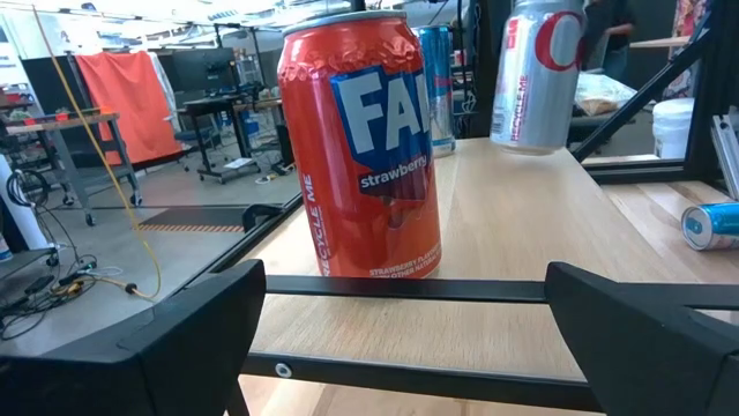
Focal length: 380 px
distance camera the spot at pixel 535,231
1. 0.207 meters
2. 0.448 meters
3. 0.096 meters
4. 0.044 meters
1
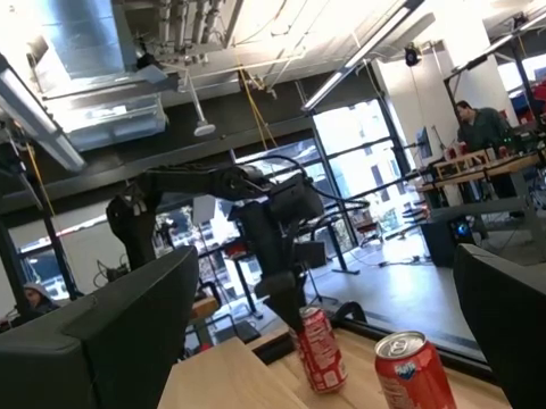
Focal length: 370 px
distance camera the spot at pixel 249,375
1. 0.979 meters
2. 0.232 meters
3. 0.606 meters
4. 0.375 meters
4
